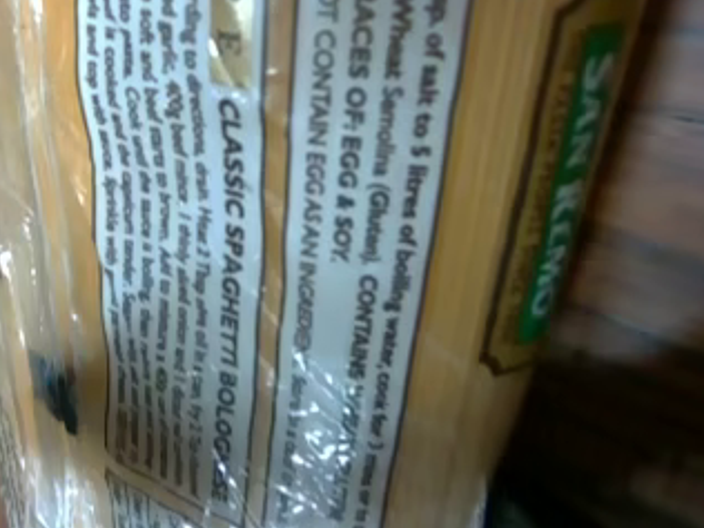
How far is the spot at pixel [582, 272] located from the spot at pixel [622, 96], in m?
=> Somewhere around 0.020 meters.
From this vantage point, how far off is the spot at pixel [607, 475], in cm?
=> Roughly 9.2 centimeters from the viewpoint.
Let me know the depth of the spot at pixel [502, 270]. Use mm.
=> Roughly 69 millimeters from the viewpoint.
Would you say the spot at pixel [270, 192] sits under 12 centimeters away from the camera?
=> Yes
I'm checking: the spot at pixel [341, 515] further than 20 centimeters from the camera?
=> No
